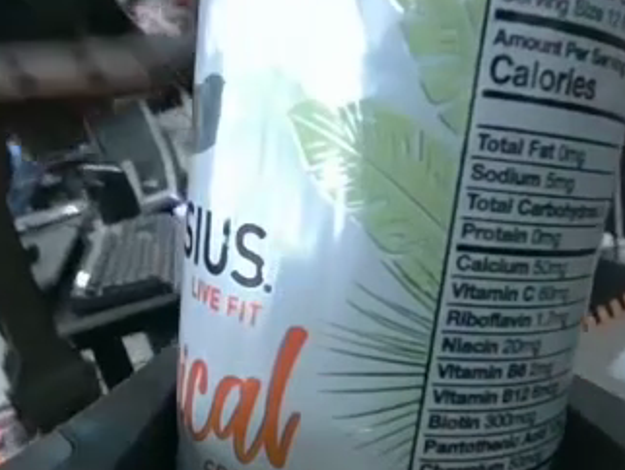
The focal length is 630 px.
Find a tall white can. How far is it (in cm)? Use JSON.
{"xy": [383, 263], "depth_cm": 6.5}
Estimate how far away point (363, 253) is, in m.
0.07
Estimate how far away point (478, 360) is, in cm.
6.8
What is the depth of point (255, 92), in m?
0.07
